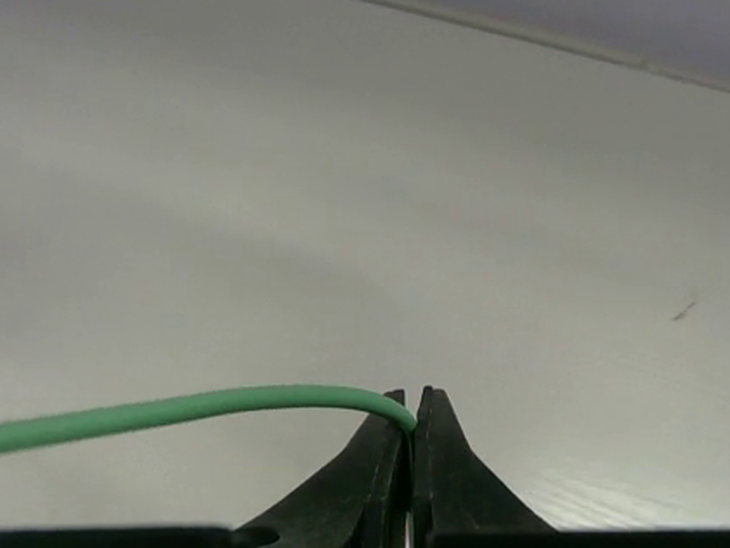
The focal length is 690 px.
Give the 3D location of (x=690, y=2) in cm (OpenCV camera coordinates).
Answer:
(22.5, -18.8, 46.1)

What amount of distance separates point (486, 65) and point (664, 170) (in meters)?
0.159

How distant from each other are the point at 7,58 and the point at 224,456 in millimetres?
399

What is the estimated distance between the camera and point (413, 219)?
0.457m

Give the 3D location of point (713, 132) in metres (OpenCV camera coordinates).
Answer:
(0.243, -0.099, 0.461)

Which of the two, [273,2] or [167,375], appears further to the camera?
[273,2]

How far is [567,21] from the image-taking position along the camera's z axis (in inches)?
20.53

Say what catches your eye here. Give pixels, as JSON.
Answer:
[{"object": "thin pale-green cable", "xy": [125, 415]}]

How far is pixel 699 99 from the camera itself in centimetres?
47.9

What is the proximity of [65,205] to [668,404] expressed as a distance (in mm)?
419

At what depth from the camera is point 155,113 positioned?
1.770 ft

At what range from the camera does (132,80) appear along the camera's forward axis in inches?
22.13

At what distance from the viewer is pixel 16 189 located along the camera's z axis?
0.516 meters

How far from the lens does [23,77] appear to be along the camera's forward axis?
579 millimetres

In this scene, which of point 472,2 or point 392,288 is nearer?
point 392,288

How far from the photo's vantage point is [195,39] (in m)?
0.579

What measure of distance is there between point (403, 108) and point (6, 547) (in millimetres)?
497
